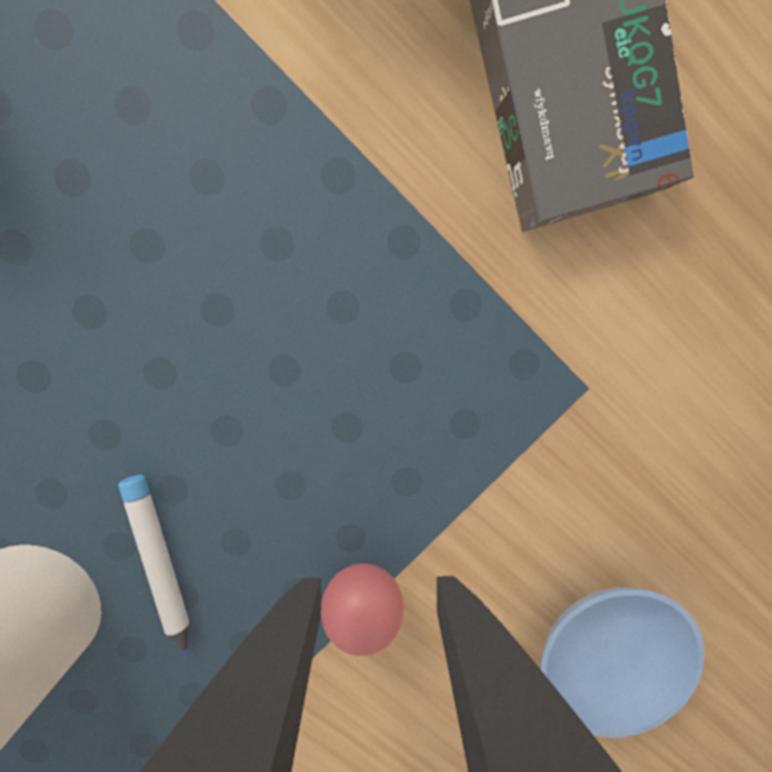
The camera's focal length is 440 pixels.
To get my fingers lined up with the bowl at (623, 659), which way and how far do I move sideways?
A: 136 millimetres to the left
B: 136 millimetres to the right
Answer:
B
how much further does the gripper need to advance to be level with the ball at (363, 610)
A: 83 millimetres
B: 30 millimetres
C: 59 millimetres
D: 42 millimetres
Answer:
B
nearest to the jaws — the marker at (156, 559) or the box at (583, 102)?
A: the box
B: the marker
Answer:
B
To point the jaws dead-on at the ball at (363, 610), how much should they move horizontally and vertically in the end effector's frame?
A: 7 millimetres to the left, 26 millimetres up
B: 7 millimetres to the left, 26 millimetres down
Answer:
B
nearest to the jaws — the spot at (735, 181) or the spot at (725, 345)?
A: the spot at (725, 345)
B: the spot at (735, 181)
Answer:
A
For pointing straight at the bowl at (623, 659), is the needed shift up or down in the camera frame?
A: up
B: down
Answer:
B
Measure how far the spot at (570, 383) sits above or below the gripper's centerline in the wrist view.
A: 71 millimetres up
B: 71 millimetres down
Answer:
A
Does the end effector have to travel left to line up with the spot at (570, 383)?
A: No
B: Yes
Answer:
A
